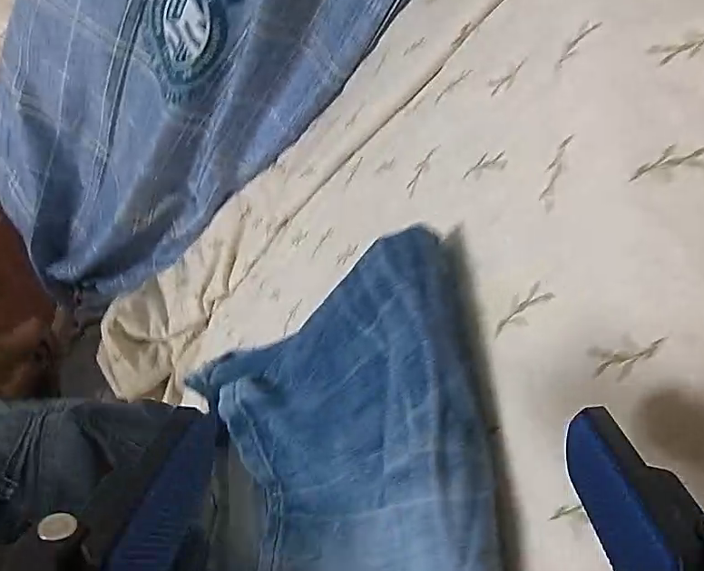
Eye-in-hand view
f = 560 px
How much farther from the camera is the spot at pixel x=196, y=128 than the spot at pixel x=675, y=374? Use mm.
422
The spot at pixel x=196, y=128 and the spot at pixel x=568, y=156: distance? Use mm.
449
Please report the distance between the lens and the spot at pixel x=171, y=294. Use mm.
645
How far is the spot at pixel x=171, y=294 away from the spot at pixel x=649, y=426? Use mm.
595
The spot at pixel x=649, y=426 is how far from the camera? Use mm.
126
